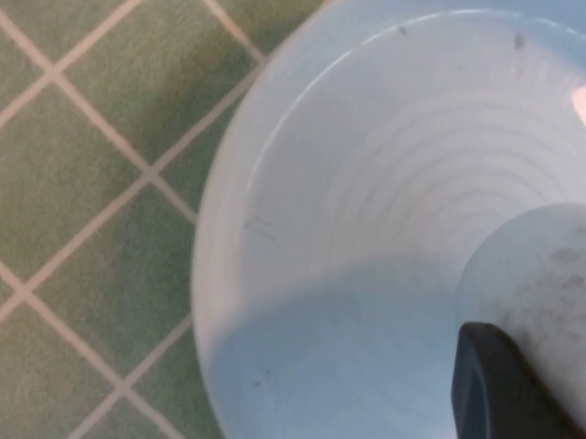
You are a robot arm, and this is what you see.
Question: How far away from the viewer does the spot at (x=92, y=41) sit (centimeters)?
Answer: 18 centimeters

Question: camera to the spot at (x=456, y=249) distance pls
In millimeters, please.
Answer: 184 millimeters

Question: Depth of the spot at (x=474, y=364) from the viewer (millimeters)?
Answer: 102 millimeters

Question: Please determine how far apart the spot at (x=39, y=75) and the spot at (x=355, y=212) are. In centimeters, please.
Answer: 11 centimeters

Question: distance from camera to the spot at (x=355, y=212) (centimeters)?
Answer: 18 centimeters

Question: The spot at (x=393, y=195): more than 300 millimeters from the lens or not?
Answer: nope

